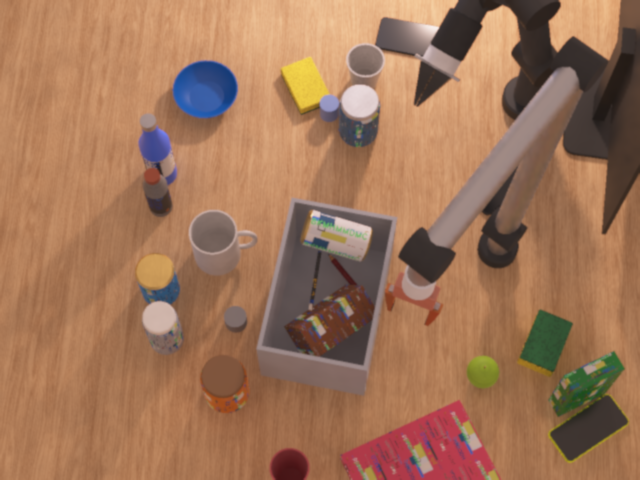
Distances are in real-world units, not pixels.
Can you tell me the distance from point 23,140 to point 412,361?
2.997ft

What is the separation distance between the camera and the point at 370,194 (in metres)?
2.550

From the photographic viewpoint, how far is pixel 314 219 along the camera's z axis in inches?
91.05

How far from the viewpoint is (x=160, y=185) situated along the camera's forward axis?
7.954ft

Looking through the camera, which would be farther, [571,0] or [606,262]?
[571,0]

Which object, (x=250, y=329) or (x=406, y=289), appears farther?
(x=250, y=329)

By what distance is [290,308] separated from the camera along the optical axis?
96.75 inches

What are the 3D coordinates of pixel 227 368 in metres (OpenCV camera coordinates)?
(-0.167, 0.233, 2.296)

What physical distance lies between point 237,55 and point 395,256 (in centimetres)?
55.7

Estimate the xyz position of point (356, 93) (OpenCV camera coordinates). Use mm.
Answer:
(72, -288, 2490)

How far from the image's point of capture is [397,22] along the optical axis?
2690mm

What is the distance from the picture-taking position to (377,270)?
2.486m

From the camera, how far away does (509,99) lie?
2.590 m

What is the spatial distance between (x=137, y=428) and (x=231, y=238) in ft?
1.365

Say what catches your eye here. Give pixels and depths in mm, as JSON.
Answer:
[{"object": "can", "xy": [336, 235], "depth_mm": 2313}, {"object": "cylinder", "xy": [235, 319], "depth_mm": 2416}]

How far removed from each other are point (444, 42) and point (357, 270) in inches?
19.37

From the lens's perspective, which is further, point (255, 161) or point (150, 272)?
point (255, 161)

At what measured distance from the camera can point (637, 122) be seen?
2220 millimetres
